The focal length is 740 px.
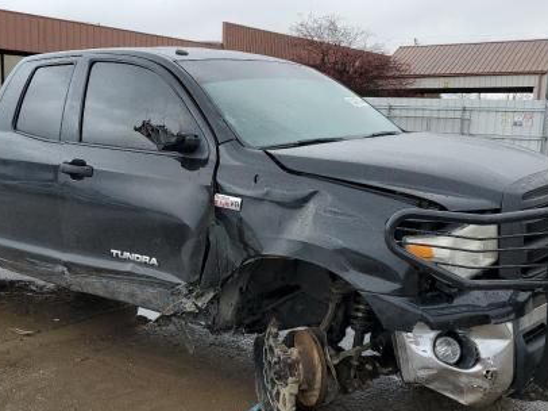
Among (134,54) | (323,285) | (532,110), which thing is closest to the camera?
(323,285)

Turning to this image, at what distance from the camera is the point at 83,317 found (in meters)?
5.58

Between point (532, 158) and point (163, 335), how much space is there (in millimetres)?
2771

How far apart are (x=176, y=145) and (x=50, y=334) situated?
7.03ft

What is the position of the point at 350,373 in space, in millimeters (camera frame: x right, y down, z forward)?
(380, 837, 3642)

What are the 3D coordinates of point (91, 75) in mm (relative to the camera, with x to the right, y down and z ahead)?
(-1135, -806, 4574)

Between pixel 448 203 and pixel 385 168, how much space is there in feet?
1.12

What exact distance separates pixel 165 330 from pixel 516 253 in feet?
9.60

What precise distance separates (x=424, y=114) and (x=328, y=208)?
64.3ft

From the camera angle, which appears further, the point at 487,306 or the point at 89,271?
the point at 89,271

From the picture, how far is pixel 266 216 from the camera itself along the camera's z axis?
355 centimetres

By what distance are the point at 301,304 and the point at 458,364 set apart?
1.05m

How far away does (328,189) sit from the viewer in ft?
11.0

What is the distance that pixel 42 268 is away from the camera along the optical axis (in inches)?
185

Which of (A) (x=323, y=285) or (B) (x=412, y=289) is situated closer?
(B) (x=412, y=289)

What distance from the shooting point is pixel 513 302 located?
3.07m

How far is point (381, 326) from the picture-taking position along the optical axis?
143 inches

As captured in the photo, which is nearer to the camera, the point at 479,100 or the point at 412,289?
the point at 412,289

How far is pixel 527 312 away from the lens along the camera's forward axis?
3164 mm

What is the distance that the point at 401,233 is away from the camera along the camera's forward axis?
3118 mm

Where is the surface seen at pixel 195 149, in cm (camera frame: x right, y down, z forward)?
(-41, -29, 384)

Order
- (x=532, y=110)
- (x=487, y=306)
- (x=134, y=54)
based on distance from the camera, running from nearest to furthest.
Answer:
(x=487, y=306)
(x=134, y=54)
(x=532, y=110)

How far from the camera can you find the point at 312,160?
3480 mm
